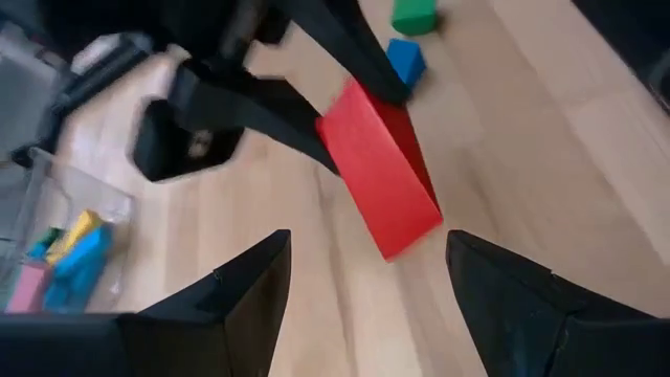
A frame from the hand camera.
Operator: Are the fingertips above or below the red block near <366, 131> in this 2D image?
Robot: In the 2D image, the fingertips are below the red block near <366, 131>.
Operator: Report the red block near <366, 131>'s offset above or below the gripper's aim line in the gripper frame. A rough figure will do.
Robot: The up/down move of the end effector in its own frame that lines it up with the red block near <366, 131> is 34 millimeters up.
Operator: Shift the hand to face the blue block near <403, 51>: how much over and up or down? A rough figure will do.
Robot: That's 42 millimeters to the right and 69 millimeters up.
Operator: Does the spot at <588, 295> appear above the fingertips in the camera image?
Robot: No.
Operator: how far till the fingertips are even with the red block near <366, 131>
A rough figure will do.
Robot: Roughly 27 millimeters.
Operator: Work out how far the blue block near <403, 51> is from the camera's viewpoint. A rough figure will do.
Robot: Looks like 272 millimeters.
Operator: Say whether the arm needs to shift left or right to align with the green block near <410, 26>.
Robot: The green block near <410, 26>? right.
